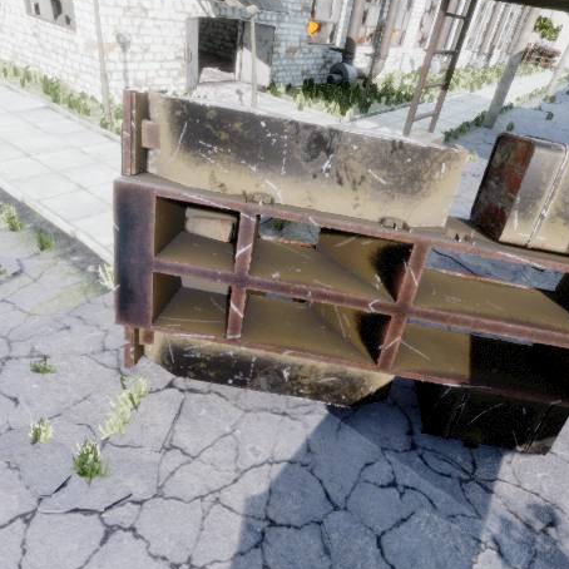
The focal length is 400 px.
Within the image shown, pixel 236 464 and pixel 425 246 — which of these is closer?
pixel 425 246

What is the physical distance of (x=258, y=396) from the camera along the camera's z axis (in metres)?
4.57

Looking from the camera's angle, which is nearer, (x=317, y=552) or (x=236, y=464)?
(x=317, y=552)

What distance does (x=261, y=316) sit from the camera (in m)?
4.32

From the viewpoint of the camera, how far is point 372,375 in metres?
4.28

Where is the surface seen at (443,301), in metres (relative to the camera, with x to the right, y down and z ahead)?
(1.49, 0.15, 3.71)

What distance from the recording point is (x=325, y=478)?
3.93 metres

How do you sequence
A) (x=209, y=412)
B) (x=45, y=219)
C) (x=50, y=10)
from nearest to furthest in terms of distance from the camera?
(x=209, y=412), (x=45, y=219), (x=50, y=10)

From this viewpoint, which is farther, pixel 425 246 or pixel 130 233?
pixel 130 233

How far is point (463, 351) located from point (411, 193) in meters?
1.99

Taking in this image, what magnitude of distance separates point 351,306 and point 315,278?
16.6 inches

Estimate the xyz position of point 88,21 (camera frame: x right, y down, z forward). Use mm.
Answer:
(-5537, -7461, 11220)

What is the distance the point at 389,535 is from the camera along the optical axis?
359 cm

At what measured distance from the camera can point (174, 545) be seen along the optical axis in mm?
3355

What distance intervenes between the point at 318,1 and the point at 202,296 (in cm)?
9174

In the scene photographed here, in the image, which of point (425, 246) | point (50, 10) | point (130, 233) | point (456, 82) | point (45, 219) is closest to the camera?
point (425, 246)

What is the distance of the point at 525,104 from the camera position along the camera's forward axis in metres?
25.6

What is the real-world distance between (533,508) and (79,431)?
14.6 feet

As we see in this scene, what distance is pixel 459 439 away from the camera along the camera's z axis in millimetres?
4400

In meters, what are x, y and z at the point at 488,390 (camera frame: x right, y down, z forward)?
(1.97, 1.01, 3.83)

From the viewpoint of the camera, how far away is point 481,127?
58.3 ft

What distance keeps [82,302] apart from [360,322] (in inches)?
145

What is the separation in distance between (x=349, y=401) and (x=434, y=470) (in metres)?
1.07
